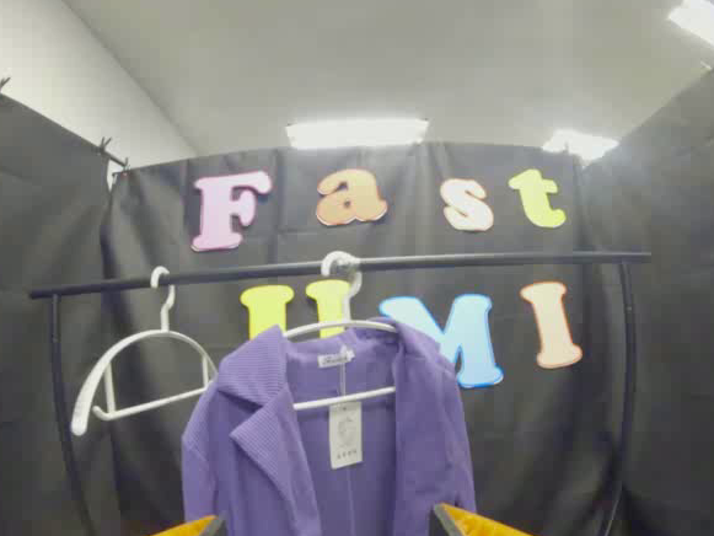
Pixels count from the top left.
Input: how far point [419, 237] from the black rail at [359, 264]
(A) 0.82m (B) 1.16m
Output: A
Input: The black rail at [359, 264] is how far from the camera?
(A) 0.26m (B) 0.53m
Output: B
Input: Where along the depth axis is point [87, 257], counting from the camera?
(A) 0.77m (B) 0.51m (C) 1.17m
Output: C
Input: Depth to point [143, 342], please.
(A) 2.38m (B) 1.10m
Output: B
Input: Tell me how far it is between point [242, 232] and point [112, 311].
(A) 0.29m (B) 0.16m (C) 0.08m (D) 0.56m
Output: D
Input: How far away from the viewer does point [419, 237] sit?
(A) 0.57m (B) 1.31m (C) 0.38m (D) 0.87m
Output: B
